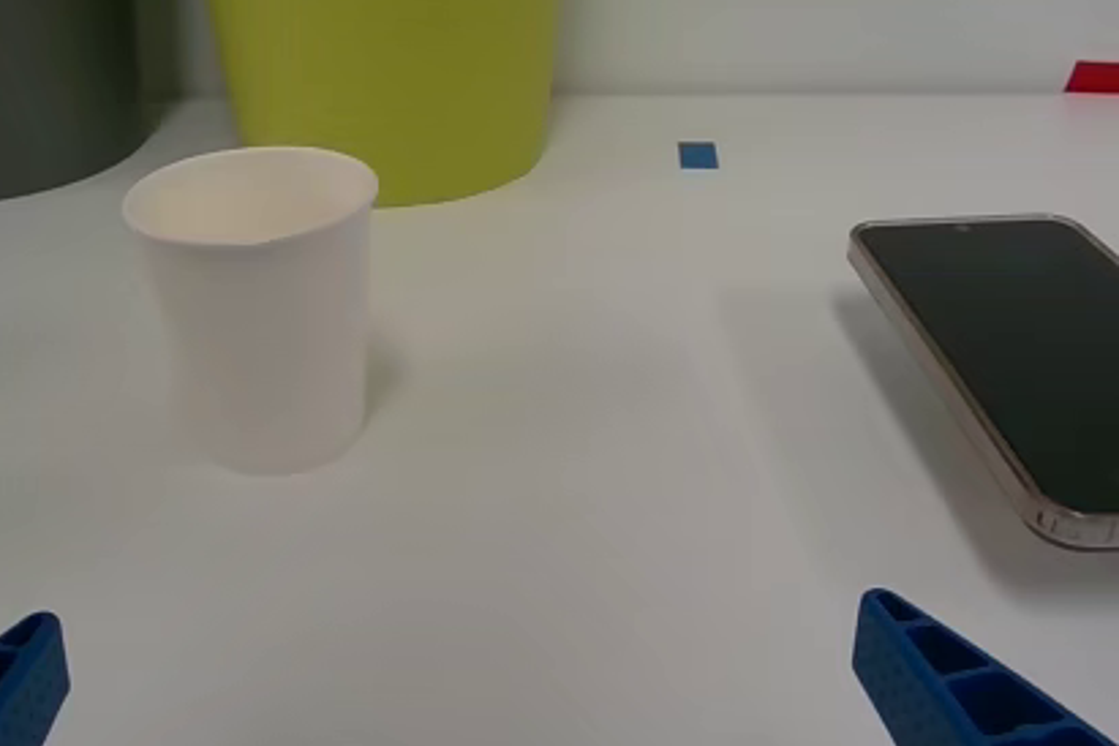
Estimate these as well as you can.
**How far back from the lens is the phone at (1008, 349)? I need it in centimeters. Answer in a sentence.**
Seen from the camera, the phone at (1008, 349) lies at a depth of 30.1 centimeters.

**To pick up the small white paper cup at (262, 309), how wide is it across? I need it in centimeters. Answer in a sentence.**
Edge to edge, the small white paper cup at (262, 309) spans 6.0 centimeters.

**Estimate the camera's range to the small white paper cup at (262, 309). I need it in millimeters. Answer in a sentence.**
From the lens, the small white paper cup at (262, 309) is about 288 millimeters away.

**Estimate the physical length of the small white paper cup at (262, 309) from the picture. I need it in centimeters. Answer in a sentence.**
Measured along its longest side, the small white paper cup at (262, 309) is about 10.0 centimeters.

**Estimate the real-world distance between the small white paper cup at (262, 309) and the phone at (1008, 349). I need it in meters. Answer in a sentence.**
Between the small white paper cup at (262, 309) and the phone at (1008, 349), the distance is 0.209 meters.

